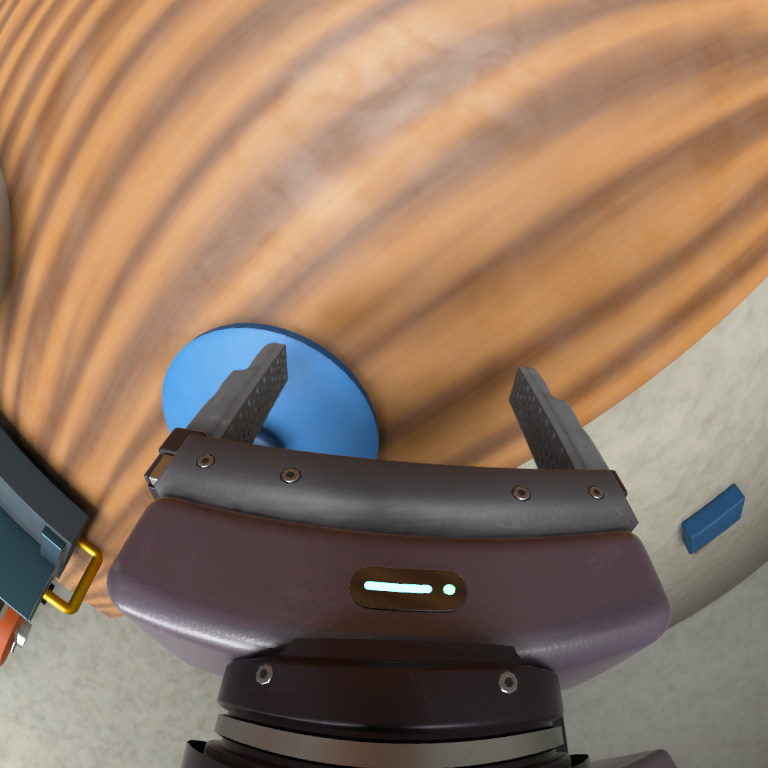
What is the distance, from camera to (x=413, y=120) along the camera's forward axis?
0.446 feet

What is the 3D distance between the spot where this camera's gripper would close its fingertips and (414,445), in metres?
0.091

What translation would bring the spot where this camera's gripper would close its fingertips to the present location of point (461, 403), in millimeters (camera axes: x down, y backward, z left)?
(18, -56, -42)

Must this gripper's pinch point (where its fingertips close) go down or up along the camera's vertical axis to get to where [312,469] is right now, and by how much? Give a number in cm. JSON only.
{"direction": "down", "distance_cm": 2.4}

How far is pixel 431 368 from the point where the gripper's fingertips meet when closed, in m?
0.049

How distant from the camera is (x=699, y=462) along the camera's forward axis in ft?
4.726

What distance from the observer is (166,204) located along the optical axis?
0.156 m

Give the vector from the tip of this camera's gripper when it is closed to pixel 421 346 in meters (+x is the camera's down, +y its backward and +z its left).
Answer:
(-0.016, -0.037, -0.013)

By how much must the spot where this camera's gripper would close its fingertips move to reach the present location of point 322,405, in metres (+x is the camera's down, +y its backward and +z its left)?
(0.019, -0.048, 0.046)

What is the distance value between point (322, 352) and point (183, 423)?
4.91 inches

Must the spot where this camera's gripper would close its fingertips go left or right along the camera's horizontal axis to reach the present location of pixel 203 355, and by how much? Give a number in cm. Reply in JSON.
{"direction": "left", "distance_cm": 12.1}

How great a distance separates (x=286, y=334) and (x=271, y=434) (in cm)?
7.3

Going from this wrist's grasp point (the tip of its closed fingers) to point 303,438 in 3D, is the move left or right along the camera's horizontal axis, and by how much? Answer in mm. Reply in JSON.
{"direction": "left", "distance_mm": 62}

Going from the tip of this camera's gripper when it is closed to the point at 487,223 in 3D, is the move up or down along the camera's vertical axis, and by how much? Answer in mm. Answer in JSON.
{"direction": "up", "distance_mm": 78}

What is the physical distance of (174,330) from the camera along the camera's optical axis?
0.651 ft

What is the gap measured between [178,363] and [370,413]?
131 millimetres

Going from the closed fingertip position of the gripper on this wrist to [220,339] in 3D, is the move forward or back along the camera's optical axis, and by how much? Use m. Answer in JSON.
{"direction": "forward", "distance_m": 0.027}

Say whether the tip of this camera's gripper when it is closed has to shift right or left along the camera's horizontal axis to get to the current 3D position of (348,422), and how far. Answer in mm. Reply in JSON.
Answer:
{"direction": "left", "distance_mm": 31}

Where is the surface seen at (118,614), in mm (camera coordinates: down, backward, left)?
(702, -669, 808)

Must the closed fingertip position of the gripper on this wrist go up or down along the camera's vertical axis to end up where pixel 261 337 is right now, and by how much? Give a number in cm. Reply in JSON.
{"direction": "up", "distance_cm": 2.1}
